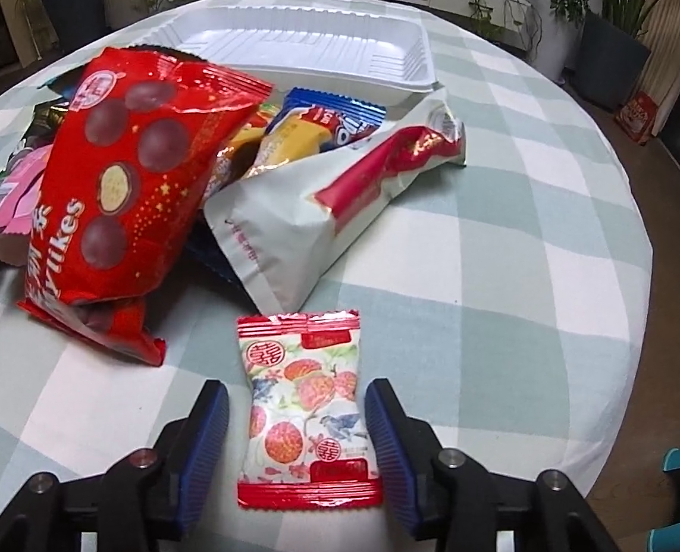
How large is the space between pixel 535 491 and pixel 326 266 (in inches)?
4.40

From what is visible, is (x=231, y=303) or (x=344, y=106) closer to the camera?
(x=231, y=303)

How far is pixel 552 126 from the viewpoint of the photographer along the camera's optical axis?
26.3 centimetres

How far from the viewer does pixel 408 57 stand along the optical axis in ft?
0.98

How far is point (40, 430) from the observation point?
9.6cm

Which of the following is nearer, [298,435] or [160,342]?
[298,435]

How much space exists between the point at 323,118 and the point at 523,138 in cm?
16.8

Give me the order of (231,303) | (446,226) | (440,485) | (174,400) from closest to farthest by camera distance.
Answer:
(440,485)
(174,400)
(231,303)
(446,226)

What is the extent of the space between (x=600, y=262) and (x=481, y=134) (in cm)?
12.2

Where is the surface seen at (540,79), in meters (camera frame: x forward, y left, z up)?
(0.334, -0.240, 0.230)

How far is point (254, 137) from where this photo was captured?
0.17 m

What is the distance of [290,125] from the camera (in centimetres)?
16.0

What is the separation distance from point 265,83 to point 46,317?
126 mm

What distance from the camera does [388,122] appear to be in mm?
231

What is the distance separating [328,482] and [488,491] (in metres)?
0.05

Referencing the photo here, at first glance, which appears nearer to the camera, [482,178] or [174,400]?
[174,400]

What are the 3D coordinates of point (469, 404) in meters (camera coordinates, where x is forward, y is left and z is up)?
(0.124, -0.049, -0.047)

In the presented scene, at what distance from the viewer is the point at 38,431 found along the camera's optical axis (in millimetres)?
95

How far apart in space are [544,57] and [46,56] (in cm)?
354.2

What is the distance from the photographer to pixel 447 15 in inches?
61.73

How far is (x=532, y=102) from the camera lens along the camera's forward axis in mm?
289

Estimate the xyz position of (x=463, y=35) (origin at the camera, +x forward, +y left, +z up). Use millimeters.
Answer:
(403, -180, 331)

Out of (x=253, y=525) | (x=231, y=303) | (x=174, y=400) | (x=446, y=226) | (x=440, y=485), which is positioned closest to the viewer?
(x=440, y=485)
